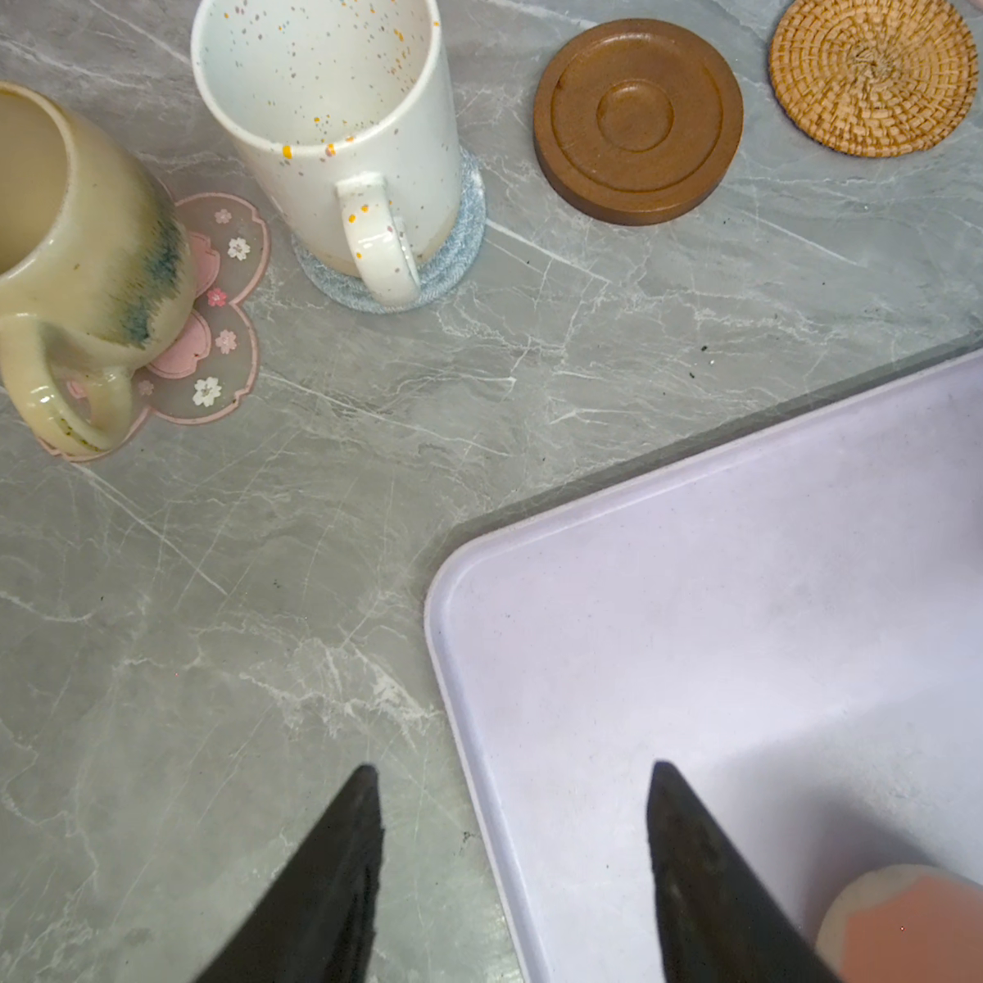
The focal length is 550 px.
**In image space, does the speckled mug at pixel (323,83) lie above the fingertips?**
yes

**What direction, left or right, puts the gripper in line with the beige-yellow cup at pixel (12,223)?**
left

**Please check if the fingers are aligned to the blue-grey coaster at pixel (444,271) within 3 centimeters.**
no

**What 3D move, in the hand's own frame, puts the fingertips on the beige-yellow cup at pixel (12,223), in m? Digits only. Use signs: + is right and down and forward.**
-0.223, -0.074, 0.212

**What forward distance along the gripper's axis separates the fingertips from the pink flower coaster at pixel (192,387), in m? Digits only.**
0.212

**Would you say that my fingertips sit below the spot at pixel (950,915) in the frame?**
no

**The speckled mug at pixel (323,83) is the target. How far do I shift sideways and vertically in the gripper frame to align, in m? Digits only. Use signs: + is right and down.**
-0.083, -0.127

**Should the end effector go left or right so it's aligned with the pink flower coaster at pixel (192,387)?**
left

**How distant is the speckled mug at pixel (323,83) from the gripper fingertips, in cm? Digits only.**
28.3

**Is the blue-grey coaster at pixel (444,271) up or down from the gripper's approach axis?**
up

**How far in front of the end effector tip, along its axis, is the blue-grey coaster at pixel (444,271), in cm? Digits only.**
23.6

